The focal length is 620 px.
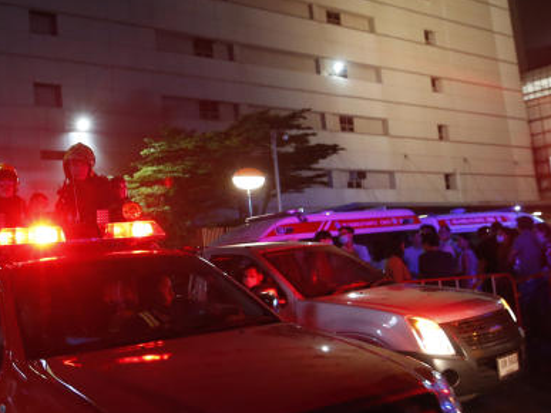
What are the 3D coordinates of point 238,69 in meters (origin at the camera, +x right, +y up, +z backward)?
(-2.13, 7.33, -33.47)

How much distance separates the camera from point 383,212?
39.9 ft

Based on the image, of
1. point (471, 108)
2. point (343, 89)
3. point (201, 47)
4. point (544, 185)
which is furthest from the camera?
point (544, 185)

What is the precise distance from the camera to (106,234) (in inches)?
167

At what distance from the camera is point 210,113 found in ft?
105

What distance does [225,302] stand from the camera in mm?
3661

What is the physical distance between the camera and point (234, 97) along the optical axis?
33089mm

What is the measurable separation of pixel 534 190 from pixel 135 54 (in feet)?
103

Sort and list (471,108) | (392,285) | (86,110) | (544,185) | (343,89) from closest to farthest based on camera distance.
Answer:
(392,285) < (86,110) < (343,89) < (471,108) < (544,185)

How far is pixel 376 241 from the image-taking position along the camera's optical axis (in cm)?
1263

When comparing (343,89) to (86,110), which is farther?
(343,89)

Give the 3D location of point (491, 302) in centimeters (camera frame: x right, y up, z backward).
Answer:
(182, -85, -612)

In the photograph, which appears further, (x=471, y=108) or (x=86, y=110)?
(x=471, y=108)

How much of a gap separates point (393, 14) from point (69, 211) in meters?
39.1

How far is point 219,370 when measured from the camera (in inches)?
104

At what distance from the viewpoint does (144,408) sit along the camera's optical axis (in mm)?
2257

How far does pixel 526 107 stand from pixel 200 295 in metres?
53.5

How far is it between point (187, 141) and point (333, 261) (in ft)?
59.0

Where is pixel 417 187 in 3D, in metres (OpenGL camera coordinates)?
(8.11, 1.17, -40.77)

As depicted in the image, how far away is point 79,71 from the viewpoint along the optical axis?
27202mm

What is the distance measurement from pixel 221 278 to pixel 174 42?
29.1 meters

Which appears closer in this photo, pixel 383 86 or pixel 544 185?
pixel 383 86

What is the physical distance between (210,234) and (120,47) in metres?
15.3
